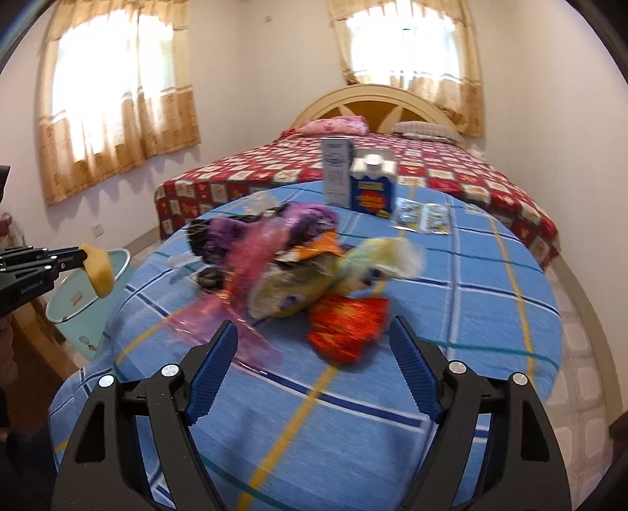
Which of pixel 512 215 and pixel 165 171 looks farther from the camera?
pixel 165 171

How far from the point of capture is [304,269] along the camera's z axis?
182 mm

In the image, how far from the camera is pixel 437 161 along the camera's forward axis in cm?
91.2

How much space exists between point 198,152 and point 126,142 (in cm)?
84.5

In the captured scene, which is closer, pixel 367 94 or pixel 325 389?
pixel 325 389

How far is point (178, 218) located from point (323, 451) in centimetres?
121.1

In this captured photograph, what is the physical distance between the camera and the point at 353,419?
0.401ft

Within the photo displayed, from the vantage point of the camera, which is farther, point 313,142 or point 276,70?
point 276,70

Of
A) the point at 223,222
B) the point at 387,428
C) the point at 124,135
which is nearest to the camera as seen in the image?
the point at 387,428

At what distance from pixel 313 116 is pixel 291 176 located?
2.104m

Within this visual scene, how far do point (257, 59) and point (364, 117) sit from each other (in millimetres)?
1562

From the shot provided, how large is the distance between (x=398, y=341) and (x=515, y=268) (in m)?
0.253

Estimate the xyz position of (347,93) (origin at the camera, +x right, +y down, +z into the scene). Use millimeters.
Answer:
(395, -1744, 2125)

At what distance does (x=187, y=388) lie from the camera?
6.2cm

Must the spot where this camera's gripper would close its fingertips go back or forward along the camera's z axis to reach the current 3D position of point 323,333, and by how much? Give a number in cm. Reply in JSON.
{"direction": "forward", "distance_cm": 4.5}

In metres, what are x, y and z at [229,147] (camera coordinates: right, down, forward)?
(-0.924, -1.249, 2.449)

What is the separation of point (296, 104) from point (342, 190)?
101.31 inches

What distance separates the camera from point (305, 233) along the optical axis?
0.773 ft

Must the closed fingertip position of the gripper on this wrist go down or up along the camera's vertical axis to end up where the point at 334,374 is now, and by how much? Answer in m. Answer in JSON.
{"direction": "down", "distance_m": 0.045}

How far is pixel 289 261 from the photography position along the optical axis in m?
0.178

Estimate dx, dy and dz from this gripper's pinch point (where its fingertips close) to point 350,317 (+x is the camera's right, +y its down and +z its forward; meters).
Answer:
(0.028, 0.007, 0.043)

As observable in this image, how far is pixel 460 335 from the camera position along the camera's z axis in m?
0.169

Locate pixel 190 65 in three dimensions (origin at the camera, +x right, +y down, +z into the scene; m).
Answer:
(-1.167, -1.878, 1.578)

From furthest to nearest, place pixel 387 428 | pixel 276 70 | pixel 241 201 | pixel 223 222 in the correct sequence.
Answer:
pixel 276 70, pixel 241 201, pixel 223 222, pixel 387 428

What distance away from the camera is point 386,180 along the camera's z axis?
366 millimetres

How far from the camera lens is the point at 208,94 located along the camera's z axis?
6.313 ft

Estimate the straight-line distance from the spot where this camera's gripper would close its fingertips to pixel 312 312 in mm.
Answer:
69
